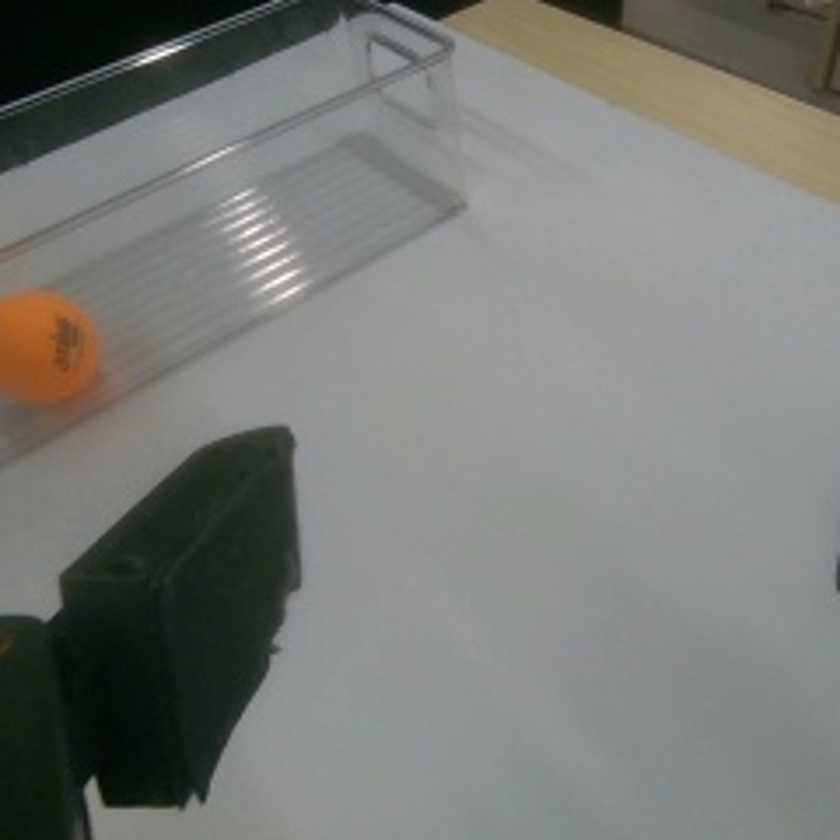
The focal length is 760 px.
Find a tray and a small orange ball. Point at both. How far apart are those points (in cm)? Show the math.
Tray: pixel (183, 187), depth ≈ 26.0 cm
Small orange ball: pixel (33, 341), depth ≈ 26.2 cm
Offset across the image ≈ 7.5 cm
Depth offset = 26.2 - 26.0 = 0.2 cm
Distance = √(offset across the image² + depth offset²) = √(7.5² + 0.2²) = 7.5 cm
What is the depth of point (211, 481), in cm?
8.0
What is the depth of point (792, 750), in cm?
19.4
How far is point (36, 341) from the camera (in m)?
0.262
